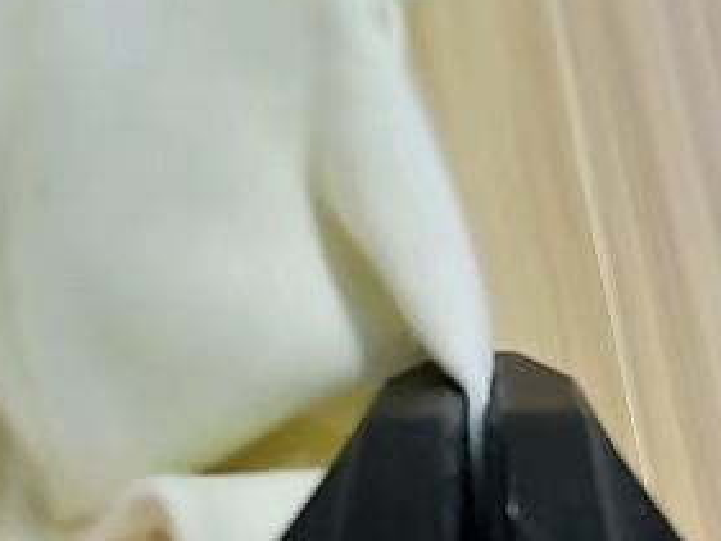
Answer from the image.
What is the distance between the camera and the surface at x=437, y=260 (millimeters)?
It's about 86 mm away.
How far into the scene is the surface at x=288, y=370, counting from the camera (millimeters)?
Its depth is about 96 mm.
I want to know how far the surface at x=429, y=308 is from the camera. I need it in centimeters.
Depth: 8.5 cm.
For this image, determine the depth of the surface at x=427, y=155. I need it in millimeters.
Depth: 90 mm.
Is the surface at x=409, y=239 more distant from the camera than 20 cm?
no
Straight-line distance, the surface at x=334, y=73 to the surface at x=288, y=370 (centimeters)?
Around 3.6 cm, point to point.
